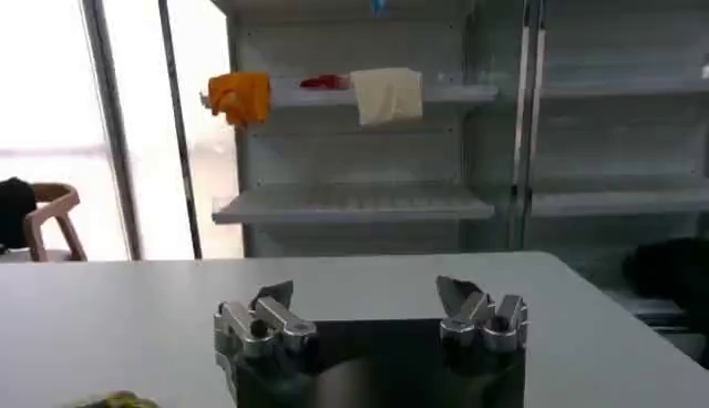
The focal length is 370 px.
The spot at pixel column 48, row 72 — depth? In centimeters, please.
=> 169.2 centimeters.
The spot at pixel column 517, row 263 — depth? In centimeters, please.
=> 58.5 centimeters.
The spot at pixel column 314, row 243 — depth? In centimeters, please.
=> 154.1 centimeters.
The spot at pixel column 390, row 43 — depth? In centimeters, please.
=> 140.5 centimeters.
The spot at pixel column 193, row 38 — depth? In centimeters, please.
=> 157.0 centimeters.
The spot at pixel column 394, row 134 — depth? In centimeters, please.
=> 145.2 centimeters.
